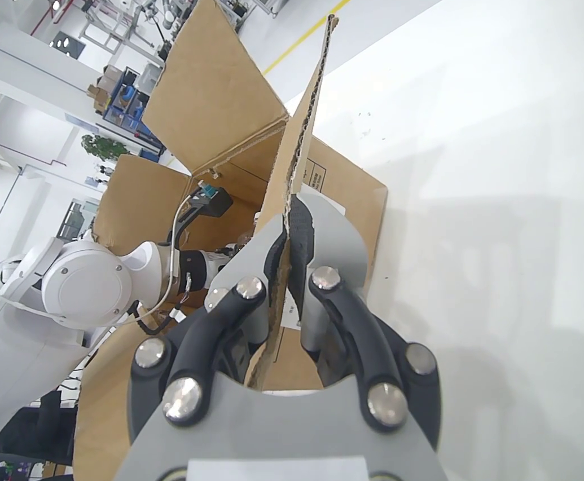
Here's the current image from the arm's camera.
Operator: I want to know how far the spot at pixel <359, 268> is from the camera.
Robot: 9.3 cm
Operator: Where along the depth axis is the spot at pixel <26, 318>, counting from the camera?
Robot: 26.2 cm
Operator: camera to the spot at pixel <17, 44> distance pls
Robot: 417.6 cm
